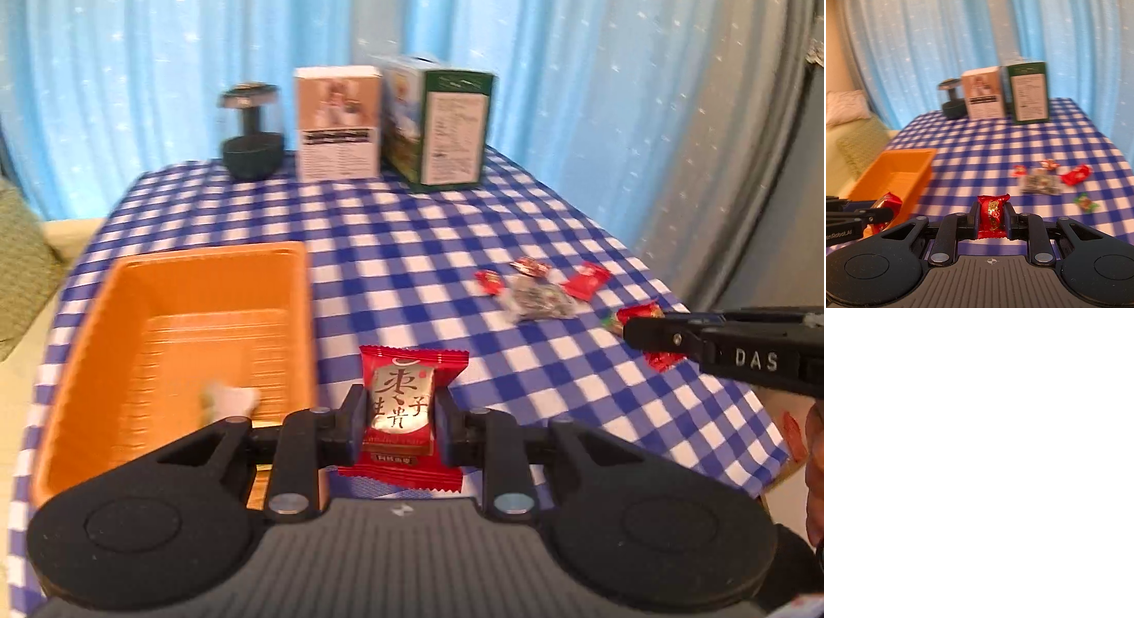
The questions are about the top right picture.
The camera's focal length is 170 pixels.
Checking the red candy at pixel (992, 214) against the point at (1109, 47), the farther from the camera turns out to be the point at (1109, 47).
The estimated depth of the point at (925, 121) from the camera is eighty-two centimetres.
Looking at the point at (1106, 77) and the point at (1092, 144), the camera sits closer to the point at (1092, 144).
